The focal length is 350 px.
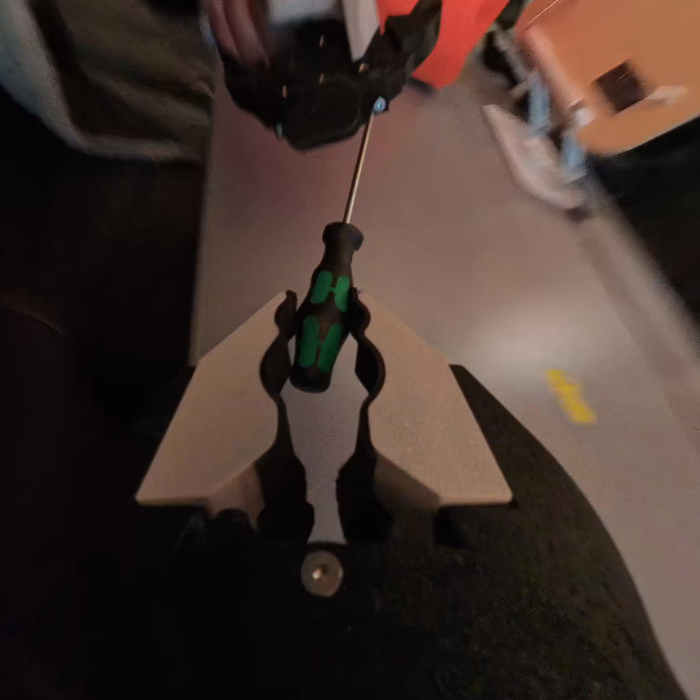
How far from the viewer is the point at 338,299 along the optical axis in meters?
0.130

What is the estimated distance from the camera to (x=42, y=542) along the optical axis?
16.2 cm

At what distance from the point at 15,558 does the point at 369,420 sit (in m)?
0.189

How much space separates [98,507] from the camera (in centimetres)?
6.0

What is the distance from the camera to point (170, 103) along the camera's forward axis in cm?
28.2

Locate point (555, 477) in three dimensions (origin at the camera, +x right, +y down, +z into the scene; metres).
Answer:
(0.039, 0.024, 0.071)

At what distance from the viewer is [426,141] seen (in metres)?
0.459

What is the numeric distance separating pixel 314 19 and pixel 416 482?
0.233m

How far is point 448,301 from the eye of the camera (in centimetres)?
33.6

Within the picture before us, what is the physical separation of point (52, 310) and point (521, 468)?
260mm

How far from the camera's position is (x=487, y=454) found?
0.243 ft

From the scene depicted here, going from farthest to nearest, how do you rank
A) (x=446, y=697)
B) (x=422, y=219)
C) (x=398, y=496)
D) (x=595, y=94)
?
(x=595, y=94) → (x=422, y=219) → (x=398, y=496) → (x=446, y=697)

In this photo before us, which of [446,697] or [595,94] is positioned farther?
[595,94]

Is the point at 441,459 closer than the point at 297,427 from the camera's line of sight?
Yes

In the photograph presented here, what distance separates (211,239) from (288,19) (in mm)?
133

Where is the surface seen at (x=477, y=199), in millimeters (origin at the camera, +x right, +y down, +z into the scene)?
(165, -199, 458)

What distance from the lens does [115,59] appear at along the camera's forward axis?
25.6 cm
